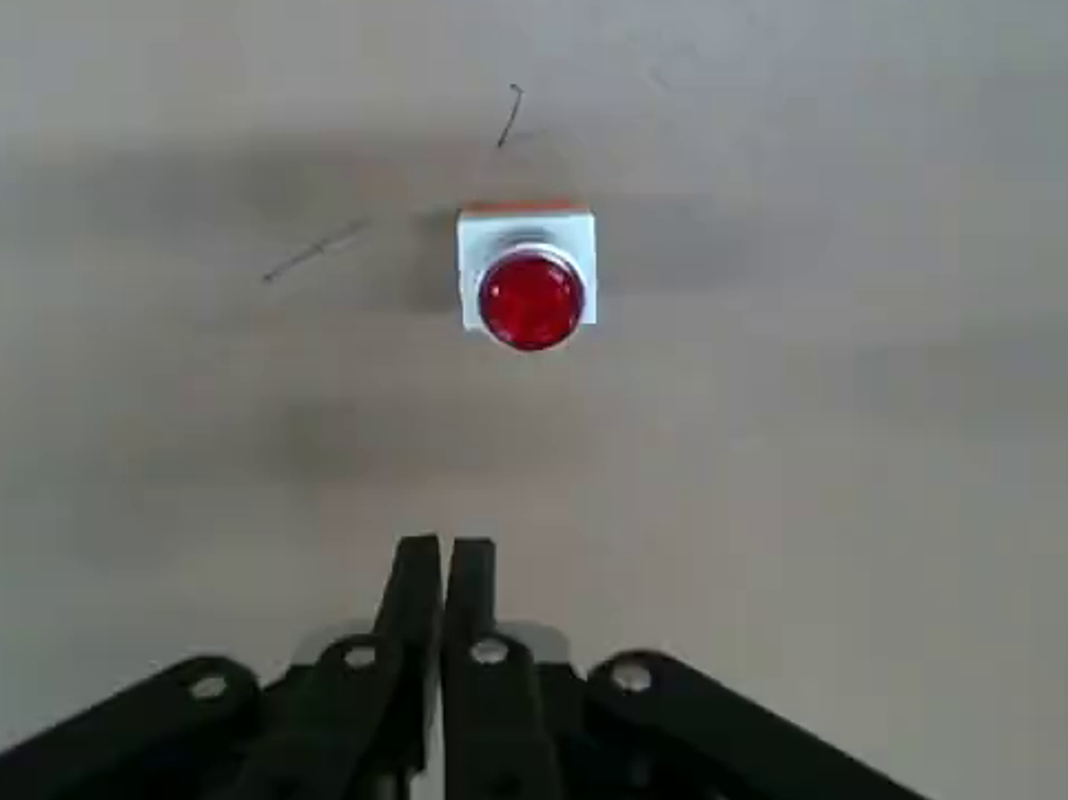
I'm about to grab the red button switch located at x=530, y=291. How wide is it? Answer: 1.0 in
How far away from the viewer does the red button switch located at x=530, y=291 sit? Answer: 8.0 in
